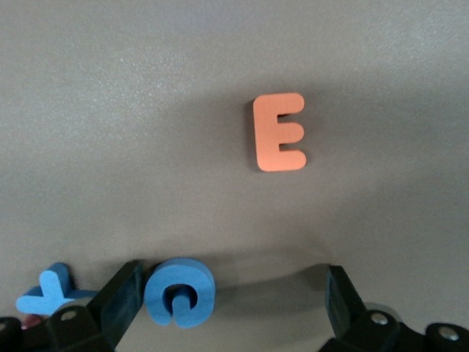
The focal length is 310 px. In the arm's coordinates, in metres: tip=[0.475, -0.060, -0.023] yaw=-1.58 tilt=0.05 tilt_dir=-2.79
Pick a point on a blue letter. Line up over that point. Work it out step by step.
Blue letter: at (181, 292)
Spot straight below the gripper: (234, 280)
Gap right in the image: about -0.023 m
Gap up in the image: about 0.007 m (as if seen from straight overhead; perspective puts the point's pixel below the landing spot)
Image right, in the arm's axes = (cos(yaw), sin(yaw)) = (cos(-1.58), sin(-1.58)) = (-0.009, -1.000)
Image up, in the arm's axes = (-sin(yaw), cos(yaw)) = (1.000, -0.009)
Move = gap right * image right + gap up * image up = -0.023 * (-0.009, -1.000) + 0.007 * (1.000, -0.009) = (0.007, 0.023) m
New position = tip + move = (0.475, -0.060) + (0.007, 0.023) = (0.482, -0.037) m
Length of the move = sqrt(0.007^2 + 0.023^2) = 0.024 m
Already lined up (within 0.02 m)? 0.024 >= 0.02, so no
